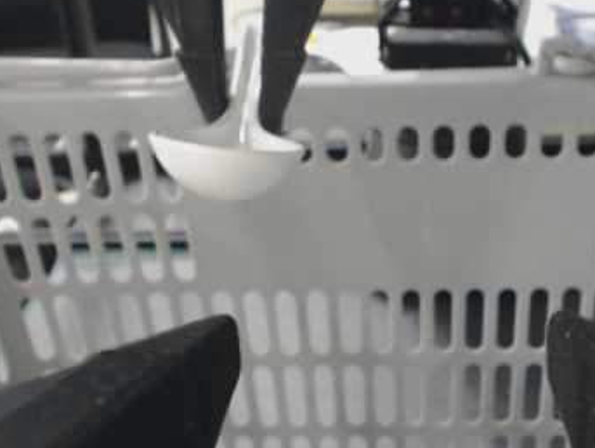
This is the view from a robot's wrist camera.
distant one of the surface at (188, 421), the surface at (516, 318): the surface at (516, 318)
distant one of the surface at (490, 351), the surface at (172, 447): the surface at (490, 351)
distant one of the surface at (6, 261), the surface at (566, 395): the surface at (6, 261)
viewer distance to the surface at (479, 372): 40.9 centimetres
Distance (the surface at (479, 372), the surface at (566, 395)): 26.9 centimetres
